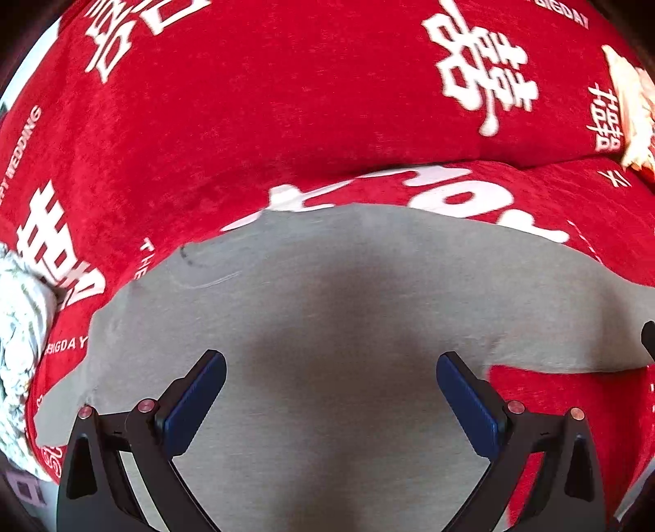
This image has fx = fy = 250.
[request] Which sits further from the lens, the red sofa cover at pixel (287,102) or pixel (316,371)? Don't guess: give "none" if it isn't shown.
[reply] The red sofa cover at pixel (287,102)
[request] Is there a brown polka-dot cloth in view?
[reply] No
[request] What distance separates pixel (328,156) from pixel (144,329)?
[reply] 28.9 centimetres
